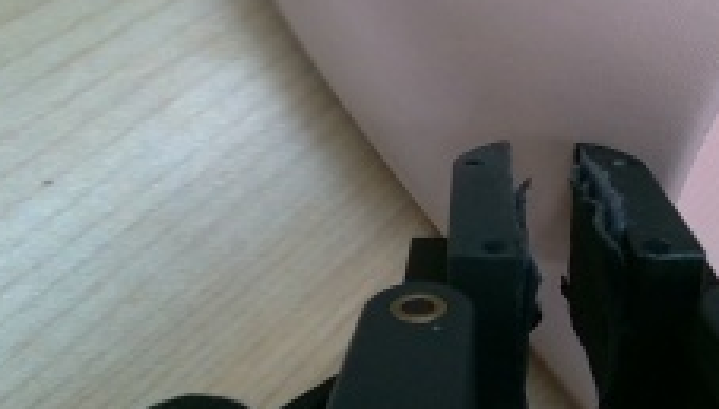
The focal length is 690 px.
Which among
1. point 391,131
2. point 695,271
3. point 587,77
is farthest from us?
point 391,131

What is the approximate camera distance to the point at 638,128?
3.33 inches

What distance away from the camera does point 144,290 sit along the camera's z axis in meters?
0.129

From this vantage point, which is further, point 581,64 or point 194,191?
point 194,191

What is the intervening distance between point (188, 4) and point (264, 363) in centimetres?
7.2

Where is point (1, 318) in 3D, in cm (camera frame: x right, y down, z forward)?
(-5.8, 1.9, 12.4)

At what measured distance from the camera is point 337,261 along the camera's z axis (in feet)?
0.448

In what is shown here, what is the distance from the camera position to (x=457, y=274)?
0.228 ft

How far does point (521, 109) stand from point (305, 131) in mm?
56

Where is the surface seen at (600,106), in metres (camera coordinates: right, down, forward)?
(0.032, -0.013, 0.087)

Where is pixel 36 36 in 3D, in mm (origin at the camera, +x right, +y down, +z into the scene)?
(-58, -31, 136)

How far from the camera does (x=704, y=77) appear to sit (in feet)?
0.254

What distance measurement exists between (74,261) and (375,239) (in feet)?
0.174

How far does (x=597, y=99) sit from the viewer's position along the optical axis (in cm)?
8.7

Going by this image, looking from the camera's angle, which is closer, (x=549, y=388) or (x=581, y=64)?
(x=581, y=64)

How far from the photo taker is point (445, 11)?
0.099 metres

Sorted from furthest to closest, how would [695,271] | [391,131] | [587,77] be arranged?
[391,131] > [587,77] > [695,271]

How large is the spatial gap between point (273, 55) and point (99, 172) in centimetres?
4.0

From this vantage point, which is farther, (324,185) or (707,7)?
(324,185)

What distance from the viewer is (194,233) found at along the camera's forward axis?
0.133 metres

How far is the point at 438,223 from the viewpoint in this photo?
0.135 m

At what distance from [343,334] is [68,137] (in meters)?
0.061

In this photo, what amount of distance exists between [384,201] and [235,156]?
30 mm
